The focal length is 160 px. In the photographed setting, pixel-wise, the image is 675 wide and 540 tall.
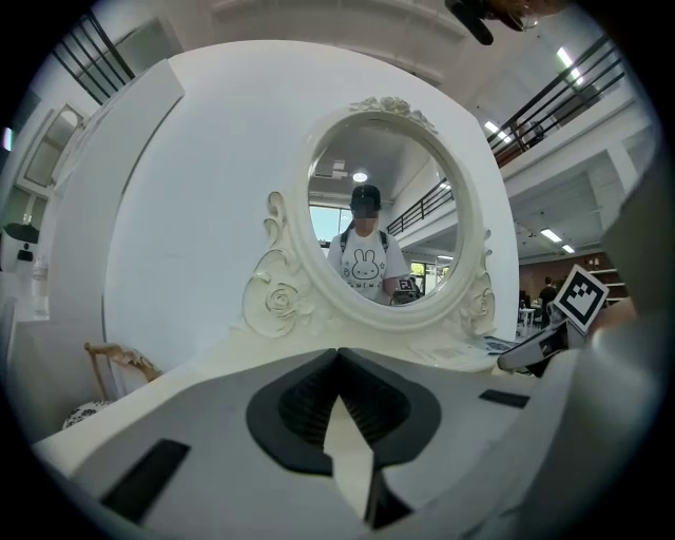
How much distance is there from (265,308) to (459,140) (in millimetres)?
866

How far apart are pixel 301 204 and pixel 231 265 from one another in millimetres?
201

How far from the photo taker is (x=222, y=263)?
1.031 feet

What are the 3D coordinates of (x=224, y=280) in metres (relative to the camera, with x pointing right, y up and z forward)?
(-0.246, -0.031, 0.308)

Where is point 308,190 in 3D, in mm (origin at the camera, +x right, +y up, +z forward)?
(-59, 166, 326)

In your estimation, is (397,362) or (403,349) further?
(403,349)

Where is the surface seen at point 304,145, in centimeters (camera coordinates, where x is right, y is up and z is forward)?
(-7.6, 29.6, 32.9)

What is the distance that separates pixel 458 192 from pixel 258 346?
0.669 meters

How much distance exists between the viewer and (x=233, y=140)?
0.347 metres

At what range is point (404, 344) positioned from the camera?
31.4cm

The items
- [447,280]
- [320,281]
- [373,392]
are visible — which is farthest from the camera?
[447,280]

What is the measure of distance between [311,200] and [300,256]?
0.441 feet

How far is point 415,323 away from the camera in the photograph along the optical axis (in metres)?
0.310

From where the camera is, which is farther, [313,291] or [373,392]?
[313,291]

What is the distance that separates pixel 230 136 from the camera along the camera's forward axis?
0.348m

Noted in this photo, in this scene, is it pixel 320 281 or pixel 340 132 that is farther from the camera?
pixel 340 132

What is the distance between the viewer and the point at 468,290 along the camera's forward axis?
0.341 m

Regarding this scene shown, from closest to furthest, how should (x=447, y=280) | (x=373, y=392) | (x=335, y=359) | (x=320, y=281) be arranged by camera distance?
(x=373, y=392) → (x=335, y=359) → (x=320, y=281) → (x=447, y=280)

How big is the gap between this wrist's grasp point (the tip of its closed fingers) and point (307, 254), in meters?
0.217

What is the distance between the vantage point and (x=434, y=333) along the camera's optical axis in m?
0.324

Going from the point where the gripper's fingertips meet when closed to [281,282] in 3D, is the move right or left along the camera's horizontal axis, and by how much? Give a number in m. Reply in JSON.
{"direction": "left", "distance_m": 0.114}

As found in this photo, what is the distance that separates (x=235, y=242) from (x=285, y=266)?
0.442ft

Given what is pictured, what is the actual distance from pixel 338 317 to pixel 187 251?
0.406 meters

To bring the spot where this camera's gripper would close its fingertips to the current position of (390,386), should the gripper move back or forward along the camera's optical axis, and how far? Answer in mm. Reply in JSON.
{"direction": "back", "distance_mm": 52}

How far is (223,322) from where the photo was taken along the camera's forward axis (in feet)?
0.961

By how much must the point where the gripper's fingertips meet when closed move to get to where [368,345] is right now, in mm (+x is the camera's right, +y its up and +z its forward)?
(61, -112, 198)

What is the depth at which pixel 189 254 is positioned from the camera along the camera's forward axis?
12.42 inches
